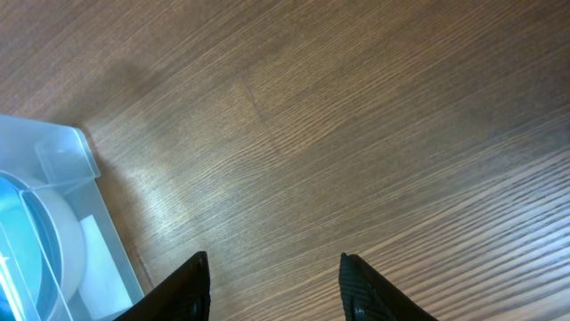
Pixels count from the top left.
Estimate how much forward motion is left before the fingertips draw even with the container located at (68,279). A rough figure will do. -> 15 cm
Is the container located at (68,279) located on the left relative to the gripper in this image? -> yes
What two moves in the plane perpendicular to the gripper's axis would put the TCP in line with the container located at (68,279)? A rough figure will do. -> left 23 cm / down 17 cm
